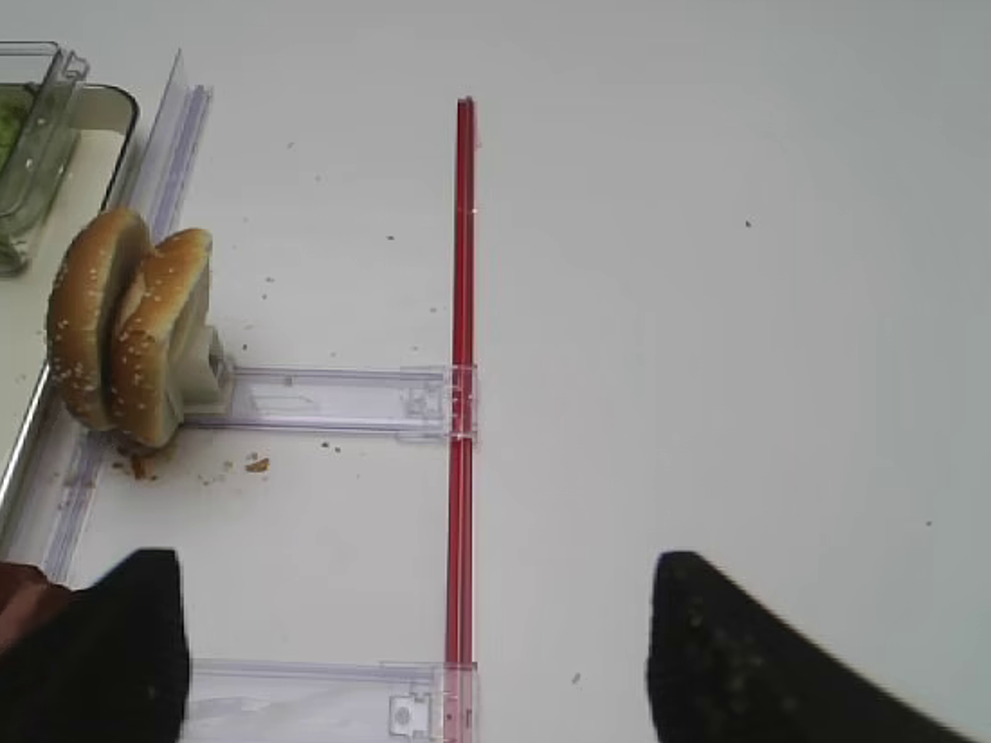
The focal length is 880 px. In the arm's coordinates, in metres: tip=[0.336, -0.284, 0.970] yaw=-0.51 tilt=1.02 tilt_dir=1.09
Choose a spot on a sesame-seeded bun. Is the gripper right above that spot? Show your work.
Sesame-seeded bun: at (136, 330)
Going straight down, the gripper lands: below the image
Gap right in the image ≈ -0.107 m
Gap up in the image ≈ 0.159 m
Image right, in the arm's axes = (cos(yaw), sin(yaw)) = (cos(-0.51), sin(-0.51)) = (0.873, -0.488)
Image up, in the arm's axes = (-sin(yaw), cos(yaw)) = (0.488, 0.873)
Move = gap right × image right + gap up × image up = -0.107 × (0.873, -0.488) + 0.159 × (0.488, 0.873) = (-0.016, 0.191) m
New position = tip + move = (0.336, -0.284) + (-0.016, 0.191) = (0.320, -0.093) m
Distance to move = √((-0.016)² + 0.191²) = 0.192 m
Lined up (within 0.02 m)? 0.192 ≥ 0.02, so no
